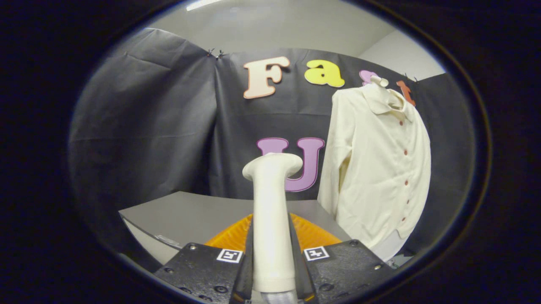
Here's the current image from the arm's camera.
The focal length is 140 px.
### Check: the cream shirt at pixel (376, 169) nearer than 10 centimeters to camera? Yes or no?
No

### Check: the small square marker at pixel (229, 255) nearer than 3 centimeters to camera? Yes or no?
No

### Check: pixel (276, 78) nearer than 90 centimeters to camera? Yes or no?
Yes

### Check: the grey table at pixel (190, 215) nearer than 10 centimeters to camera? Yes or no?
No

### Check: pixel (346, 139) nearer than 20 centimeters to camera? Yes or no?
No

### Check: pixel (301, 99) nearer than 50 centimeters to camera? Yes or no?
No

